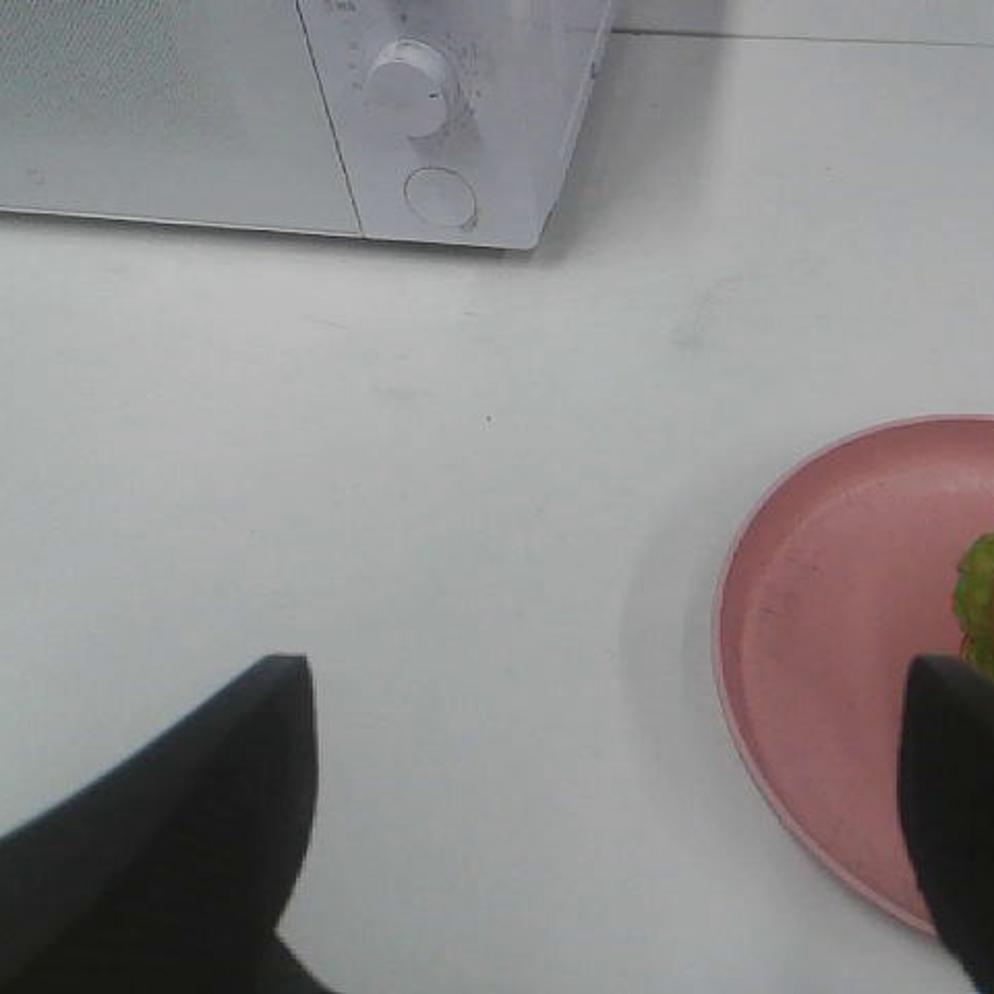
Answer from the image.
**Question:** In the approach direction, what's the distance between the fingertips and the plate at pixel (839, 624)? Tell me briefly.
**Answer:** 23.9 centimeters from the fingertips.

**Question:** Sideways move to line up with the plate at pixel (839, 624), please. Tell me briefly.
**Answer:** Should be 9.1 centimeters right.

